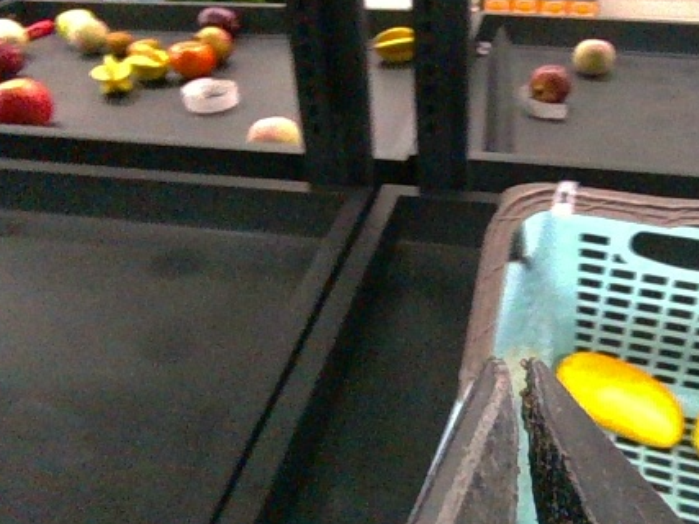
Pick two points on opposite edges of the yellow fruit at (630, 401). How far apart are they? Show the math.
Real span ≈ 11.8 cm
Endpoints: (558, 366), (683, 428)
Span in pixels = √((683 − 558)² + (428 − 366)²) = 140 px
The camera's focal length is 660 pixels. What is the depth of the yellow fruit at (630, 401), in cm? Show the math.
Depth = focal length × real span / span in pixels = 660 × 11.8 / 140 = 55.6 cm
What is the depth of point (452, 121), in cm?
81.2
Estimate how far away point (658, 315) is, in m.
0.592
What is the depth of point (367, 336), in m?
0.711
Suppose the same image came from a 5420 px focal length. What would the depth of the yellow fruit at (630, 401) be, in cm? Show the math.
Depth = focal length × real span / span in pixels = 5420 × 11.8 / 140 = 456.8 cm
